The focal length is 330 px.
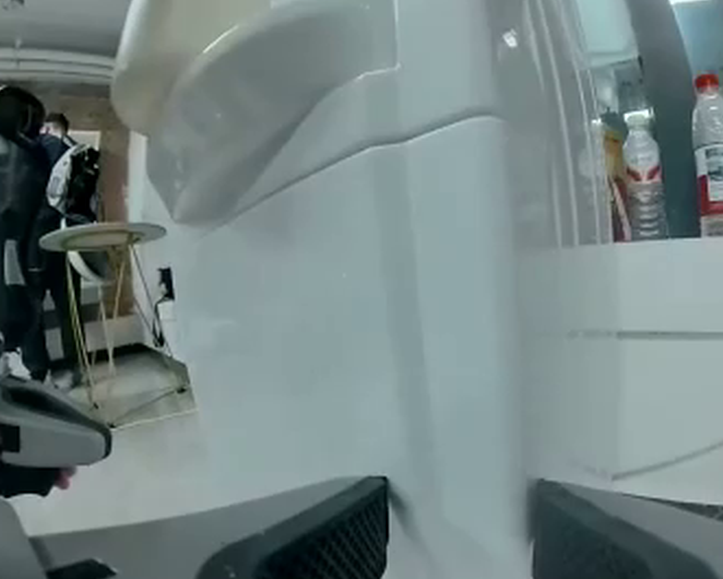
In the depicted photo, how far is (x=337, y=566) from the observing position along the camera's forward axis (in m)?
0.066

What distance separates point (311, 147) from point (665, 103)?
0.601 meters

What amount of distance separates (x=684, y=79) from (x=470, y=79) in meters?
0.606

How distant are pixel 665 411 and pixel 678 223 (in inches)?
12.65

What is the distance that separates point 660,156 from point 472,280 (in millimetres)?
557

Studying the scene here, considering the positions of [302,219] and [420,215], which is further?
[302,219]

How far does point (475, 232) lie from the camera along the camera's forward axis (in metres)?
0.078

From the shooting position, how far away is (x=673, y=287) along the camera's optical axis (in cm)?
22.1

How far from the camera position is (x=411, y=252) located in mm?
92

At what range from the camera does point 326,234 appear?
4.46 inches

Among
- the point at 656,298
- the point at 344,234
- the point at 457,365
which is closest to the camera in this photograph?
the point at 457,365

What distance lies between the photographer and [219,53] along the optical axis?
12.1 centimetres

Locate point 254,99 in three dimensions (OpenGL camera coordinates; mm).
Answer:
(-45, 74, -126)

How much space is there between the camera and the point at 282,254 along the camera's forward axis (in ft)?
0.426

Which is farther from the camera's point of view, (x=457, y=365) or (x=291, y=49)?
(x=291, y=49)

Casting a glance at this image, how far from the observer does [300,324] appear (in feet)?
0.412

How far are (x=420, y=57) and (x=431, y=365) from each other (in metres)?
0.089

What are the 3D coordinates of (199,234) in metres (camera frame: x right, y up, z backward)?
(-0.089, 0.030, -0.184)

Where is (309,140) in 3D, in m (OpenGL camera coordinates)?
(-0.020, 0.053, -0.118)

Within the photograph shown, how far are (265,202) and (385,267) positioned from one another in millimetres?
67

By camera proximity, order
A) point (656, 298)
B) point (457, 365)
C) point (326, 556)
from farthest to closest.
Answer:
point (656, 298), point (457, 365), point (326, 556)

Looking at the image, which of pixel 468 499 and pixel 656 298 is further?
pixel 656 298

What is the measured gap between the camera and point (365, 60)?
0.325ft
